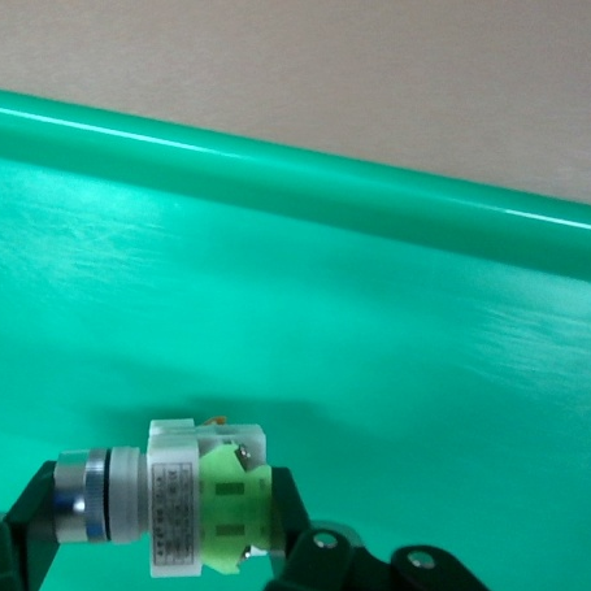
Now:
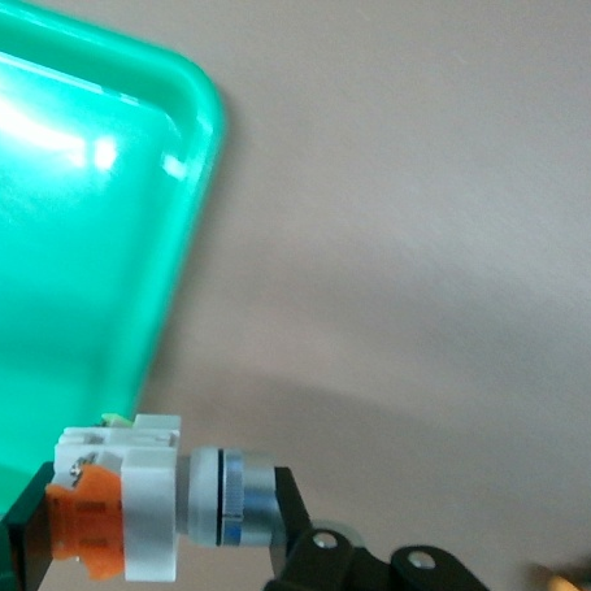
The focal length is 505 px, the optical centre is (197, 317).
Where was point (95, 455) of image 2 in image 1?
moved
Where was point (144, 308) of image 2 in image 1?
out of view
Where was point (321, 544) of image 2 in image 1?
on the gripper
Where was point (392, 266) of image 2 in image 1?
out of view
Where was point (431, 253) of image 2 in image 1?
out of view
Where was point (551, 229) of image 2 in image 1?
out of view
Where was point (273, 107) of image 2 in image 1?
out of view
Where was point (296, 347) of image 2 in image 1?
out of view
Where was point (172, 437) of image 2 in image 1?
moved
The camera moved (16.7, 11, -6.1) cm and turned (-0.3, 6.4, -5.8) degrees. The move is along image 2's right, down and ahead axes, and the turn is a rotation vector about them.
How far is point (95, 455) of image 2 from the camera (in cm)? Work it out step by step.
Same point in image 1: it moved, so can't triangulate
Estimated depth ≈ 13.4 cm
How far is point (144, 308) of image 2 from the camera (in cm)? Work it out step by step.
Same point in image 1: out of view, so can't triangulate
Estimated depth ≈ 25.2 cm
